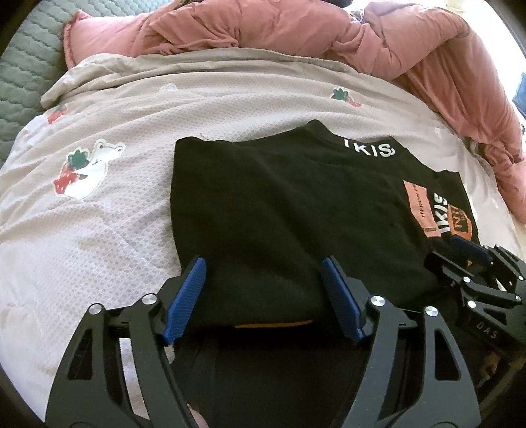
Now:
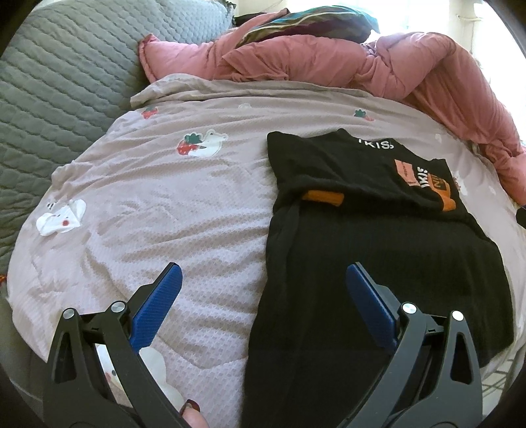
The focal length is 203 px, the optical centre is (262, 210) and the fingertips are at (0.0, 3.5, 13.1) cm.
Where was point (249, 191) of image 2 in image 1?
[131, 286]
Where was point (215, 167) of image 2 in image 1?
[86, 225]
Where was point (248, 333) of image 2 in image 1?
out of view
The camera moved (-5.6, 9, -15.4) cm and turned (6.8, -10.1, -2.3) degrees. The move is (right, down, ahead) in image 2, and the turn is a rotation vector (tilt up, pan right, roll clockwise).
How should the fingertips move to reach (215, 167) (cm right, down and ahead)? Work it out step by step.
Match in image 1: (86, 225)
Lens distortion: too large to triangulate
Depth ≈ 30.2 cm
Right of the camera ≈ -7.2 cm
Down from the camera ≈ -6.5 cm
From the fingertips = (right, down, depth) - fingertips = (-7.2, -6.5, 30.2) - (0.0, 3.5, 13.1) = (-7.2, -10.0, 17.1) cm
Between the fingers? no
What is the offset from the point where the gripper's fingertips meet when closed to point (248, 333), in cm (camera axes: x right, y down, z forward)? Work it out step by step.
Match in image 1: out of view, so can't triangulate
Depth ≈ 13.7 cm
Right of the camera ≈ -1.1 cm
Down from the camera ≈ 9.6 cm
From the fingertips = (right, down, depth) - fingertips = (-1.1, 9.6, 13.7) - (0.0, 3.5, 13.1) = (-1.1, 6.1, 0.6) cm
Between the fingers? no
